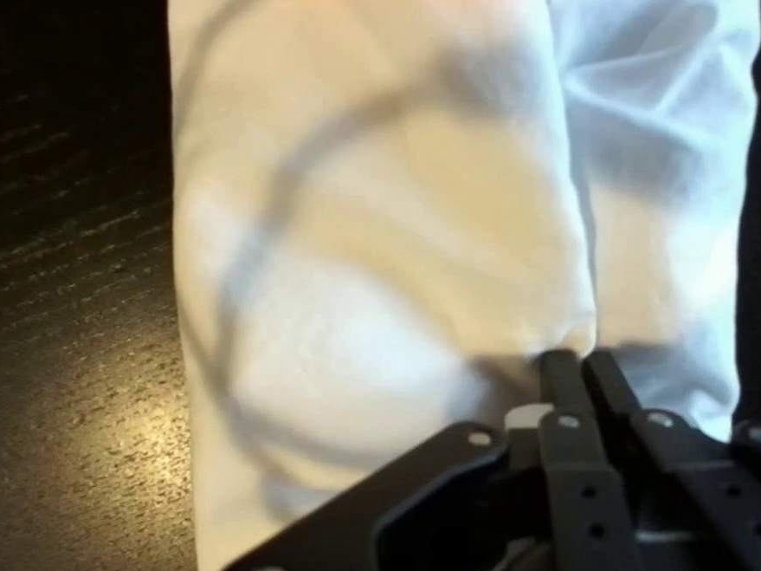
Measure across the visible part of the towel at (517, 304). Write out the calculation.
Physical size: about 14.5 cm
Endpoints: (178, 304), (734, 304)
Size in the image = 734 - 178 = 556 px
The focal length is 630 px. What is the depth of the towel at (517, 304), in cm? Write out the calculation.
Depth = focal length * physical size / size in the image = 630 * 14.5 / 556 = 16.4 cm
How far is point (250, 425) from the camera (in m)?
0.16
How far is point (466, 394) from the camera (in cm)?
16.1
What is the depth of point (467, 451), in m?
0.12
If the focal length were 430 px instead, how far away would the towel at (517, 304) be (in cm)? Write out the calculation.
Depth = focal length * physical size / size in the image = 430 * 14.5 / 556 = 11.2 cm
